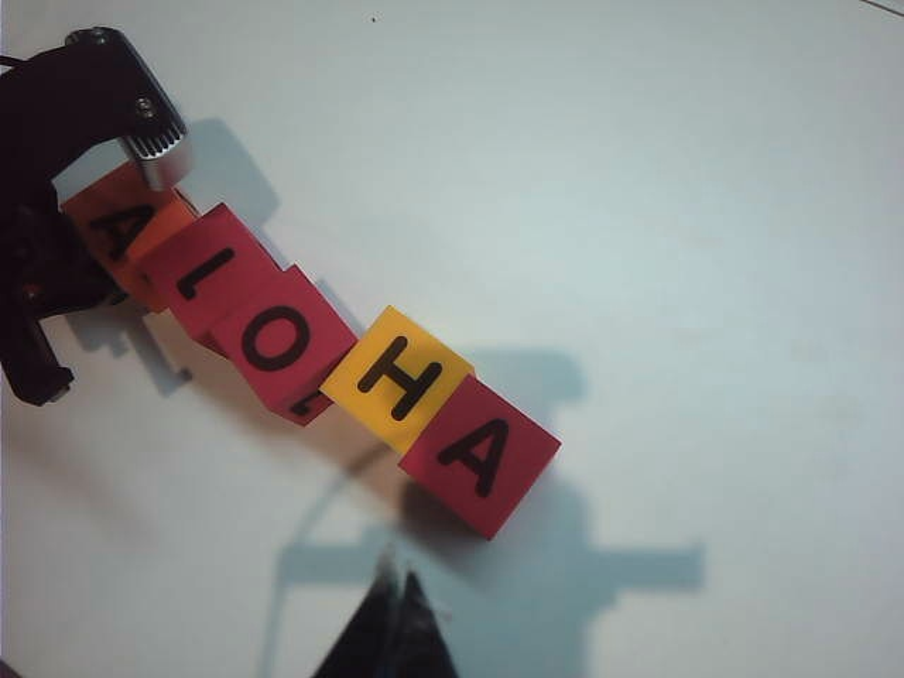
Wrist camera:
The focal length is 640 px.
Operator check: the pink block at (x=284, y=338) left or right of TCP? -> My answer: left.
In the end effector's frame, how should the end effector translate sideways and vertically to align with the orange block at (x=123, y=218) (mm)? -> In the gripper's frame, pointing the fingers straight at the orange block at (x=123, y=218) calls for a shift of 161mm to the left and 34mm down.
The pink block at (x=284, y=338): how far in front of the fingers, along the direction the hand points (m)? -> Approx. 0.19m.
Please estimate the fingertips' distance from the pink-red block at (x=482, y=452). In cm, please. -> About 18cm.
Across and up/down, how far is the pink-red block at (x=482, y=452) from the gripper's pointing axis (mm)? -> The gripper should go 15mm to the right and 102mm down.
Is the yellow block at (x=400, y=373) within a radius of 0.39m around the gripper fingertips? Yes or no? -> yes
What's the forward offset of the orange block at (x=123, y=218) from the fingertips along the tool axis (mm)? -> I'd say 235mm.
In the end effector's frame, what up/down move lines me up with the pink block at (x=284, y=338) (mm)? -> The TCP, moving up or down in the gripper frame to center on the pink block at (x=284, y=338), needs to go 72mm down.
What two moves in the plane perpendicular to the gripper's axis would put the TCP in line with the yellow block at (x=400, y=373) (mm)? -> The in-plane displacement from the gripper axis to the yellow block at (x=400, y=373) amounts to 21mm to the left and 81mm down.
